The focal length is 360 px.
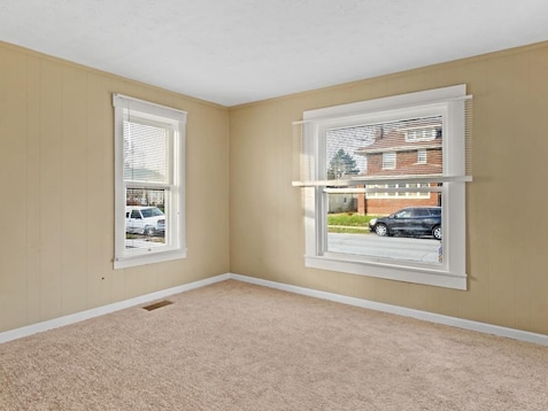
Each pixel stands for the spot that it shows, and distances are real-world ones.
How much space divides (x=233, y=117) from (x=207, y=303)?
8.27ft

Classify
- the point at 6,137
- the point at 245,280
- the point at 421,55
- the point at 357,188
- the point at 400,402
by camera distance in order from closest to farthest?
the point at 400,402 < the point at 6,137 < the point at 421,55 < the point at 357,188 < the point at 245,280

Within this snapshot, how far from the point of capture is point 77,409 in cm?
193

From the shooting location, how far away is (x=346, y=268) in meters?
4.08

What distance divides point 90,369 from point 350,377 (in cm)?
175

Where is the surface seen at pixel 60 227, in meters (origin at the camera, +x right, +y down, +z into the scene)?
(-1.94, 0.20, 3.13)

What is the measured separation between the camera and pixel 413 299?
12.2ft

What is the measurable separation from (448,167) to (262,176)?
2138 mm

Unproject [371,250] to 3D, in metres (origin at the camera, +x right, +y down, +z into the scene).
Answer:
(1.04, 0.49, 4.04)

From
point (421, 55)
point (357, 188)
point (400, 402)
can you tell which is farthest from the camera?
point (357, 188)

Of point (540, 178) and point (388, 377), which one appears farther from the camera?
point (540, 178)

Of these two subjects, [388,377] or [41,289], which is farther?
[41,289]

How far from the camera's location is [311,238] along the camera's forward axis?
432 centimetres

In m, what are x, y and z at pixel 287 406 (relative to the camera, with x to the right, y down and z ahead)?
(0.07, 1.13, 2.06)

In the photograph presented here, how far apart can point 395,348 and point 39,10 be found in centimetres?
351

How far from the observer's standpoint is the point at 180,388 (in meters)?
2.19

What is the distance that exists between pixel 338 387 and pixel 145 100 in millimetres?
3303

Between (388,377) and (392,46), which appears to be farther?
(392,46)

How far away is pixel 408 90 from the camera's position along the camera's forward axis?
371cm

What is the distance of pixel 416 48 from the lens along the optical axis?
3.16m

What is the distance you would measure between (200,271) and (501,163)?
3397 millimetres

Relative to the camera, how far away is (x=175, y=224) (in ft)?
14.3

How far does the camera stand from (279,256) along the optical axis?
4.61 m
